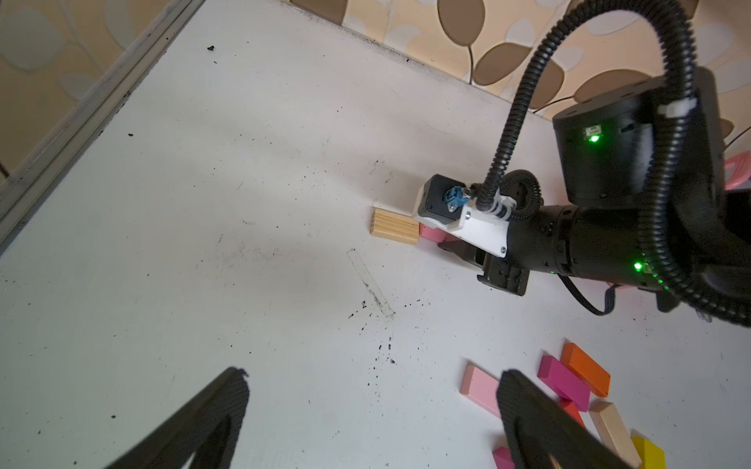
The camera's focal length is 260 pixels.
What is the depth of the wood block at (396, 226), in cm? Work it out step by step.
True size: about 6.3 cm
Endpoints: (371, 220), (419, 232)
Apparent size = sqrt((419 - 371)^2 + (232 - 220)^2) = 49 px
Depth = focal length * true size / apparent size = 260 * 6.3 / 49 = 33.4 cm
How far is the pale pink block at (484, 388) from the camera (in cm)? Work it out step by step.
True size: about 3.1 cm
Endpoints: (476, 403), (492, 377)
Apparent size = sqrt((492 - 476)^2 + (403 - 377)^2) = 31 px
Depth = focal length * true size / apparent size = 260 * 3.1 / 31 = 26.0 cm
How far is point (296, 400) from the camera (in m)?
0.24
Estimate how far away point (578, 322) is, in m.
0.37
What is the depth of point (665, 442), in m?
0.34
